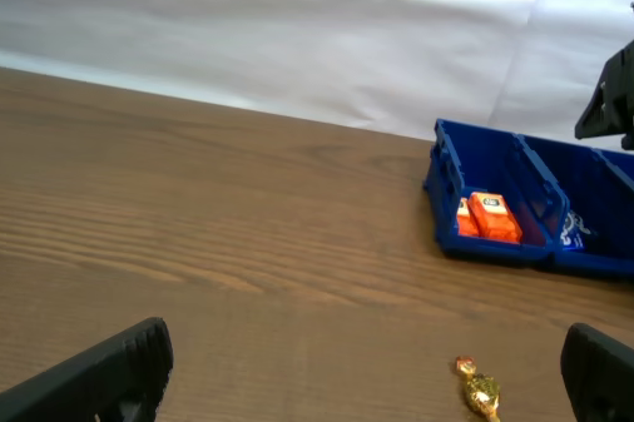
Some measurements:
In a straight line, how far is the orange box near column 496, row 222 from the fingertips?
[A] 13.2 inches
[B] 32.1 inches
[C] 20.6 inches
[A]
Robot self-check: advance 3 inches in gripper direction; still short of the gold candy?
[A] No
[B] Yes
[B]
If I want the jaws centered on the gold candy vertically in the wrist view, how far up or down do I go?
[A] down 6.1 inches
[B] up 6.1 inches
[A]
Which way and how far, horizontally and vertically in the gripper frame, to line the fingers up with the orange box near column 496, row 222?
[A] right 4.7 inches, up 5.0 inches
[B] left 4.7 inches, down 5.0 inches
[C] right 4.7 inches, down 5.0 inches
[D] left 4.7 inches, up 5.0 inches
[C]
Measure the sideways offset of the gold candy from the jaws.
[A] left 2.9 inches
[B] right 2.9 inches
[B]
